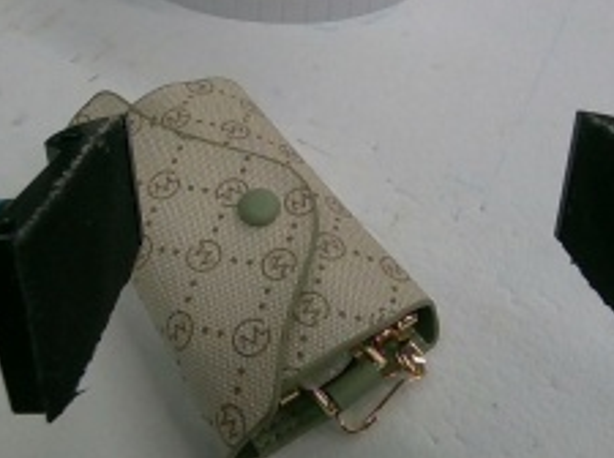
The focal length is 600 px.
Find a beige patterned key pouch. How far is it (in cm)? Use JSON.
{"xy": [293, 317], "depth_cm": 12.8}
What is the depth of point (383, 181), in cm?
19.7
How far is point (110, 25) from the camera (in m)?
0.247
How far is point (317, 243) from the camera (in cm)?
14.1
